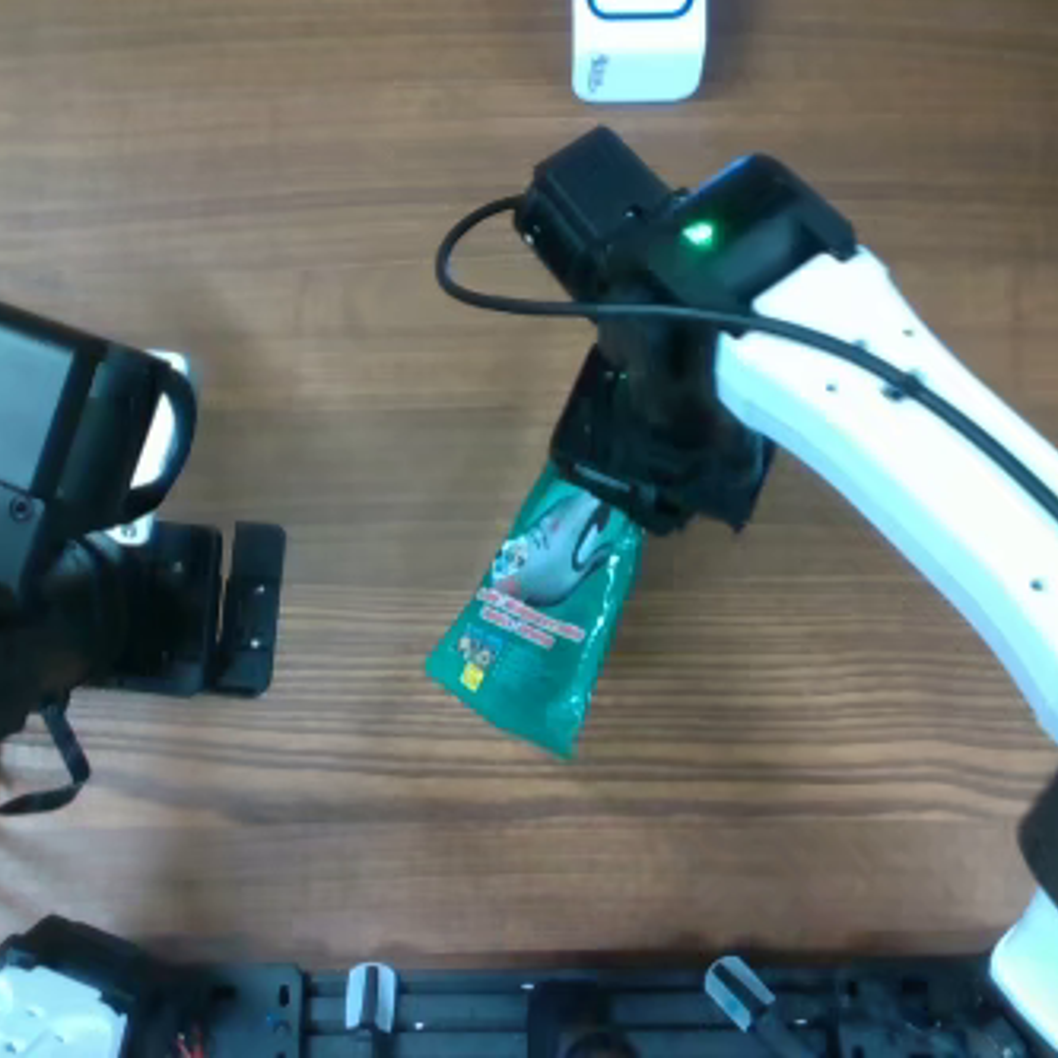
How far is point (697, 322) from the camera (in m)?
0.52
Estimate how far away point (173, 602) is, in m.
0.54
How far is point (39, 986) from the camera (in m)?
0.66
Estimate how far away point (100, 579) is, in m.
0.49
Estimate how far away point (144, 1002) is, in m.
0.69
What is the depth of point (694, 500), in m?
0.68
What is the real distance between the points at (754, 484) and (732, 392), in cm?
15.9
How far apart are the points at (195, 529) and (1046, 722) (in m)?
0.30
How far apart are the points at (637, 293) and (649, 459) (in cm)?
14.7
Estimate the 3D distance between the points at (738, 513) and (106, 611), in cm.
31.0
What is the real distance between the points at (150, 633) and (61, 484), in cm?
11.8
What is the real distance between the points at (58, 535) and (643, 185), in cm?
28.5
